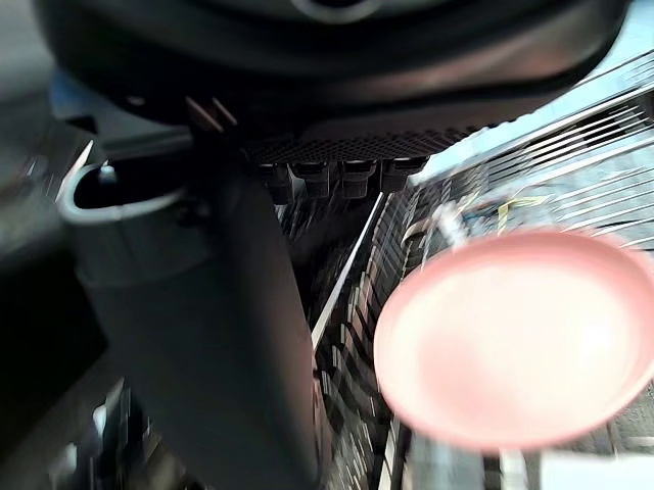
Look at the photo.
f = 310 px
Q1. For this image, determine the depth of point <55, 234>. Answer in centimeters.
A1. about 11 cm

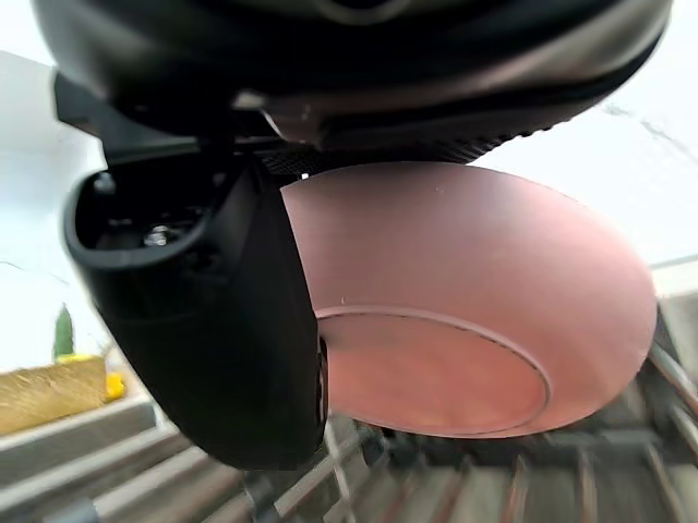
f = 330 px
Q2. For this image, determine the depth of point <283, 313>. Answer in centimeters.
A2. about 7 cm

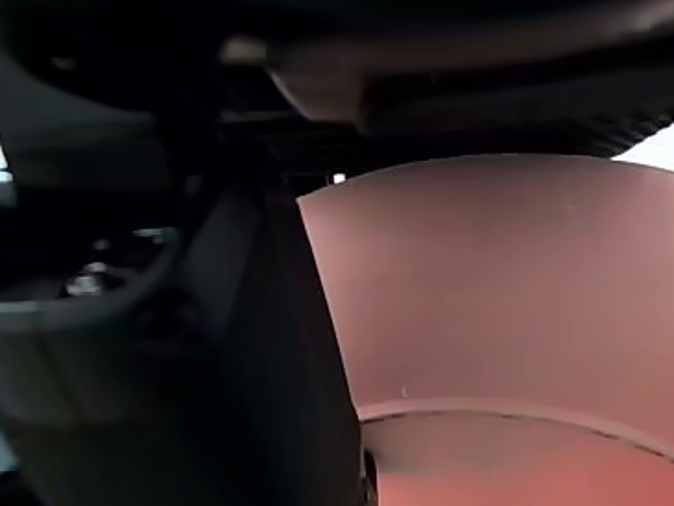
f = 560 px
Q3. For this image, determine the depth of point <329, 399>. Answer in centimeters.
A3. about 7 cm

